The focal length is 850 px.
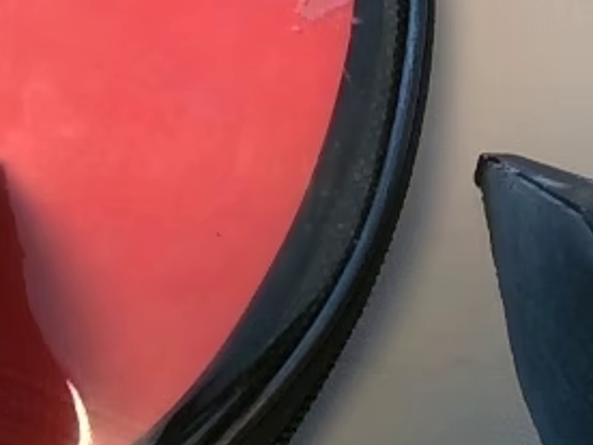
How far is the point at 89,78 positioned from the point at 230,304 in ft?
0.14

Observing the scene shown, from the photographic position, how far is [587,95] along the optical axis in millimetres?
140

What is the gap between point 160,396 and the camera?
0.12 m

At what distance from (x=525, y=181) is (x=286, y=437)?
48 mm

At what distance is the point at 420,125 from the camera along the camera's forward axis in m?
0.14

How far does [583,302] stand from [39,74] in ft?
0.28

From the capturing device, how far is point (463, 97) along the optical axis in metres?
0.14

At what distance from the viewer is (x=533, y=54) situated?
0.463ft

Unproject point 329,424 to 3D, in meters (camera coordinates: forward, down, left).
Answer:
(0.127, 0.029, -0.004)

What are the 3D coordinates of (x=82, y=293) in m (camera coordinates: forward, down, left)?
(0.122, 0.010, 0.031)

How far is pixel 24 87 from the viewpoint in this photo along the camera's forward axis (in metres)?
0.13

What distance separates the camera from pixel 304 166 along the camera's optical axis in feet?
0.42

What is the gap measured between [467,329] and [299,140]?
0.04m

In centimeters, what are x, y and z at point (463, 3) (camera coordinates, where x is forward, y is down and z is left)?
(14.2, -3.6, -2.7)

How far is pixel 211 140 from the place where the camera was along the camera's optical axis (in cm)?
12.8

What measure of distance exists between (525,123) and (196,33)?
2.12 inches

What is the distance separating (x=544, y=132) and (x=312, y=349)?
0.167 feet

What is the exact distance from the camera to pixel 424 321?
13.1cm
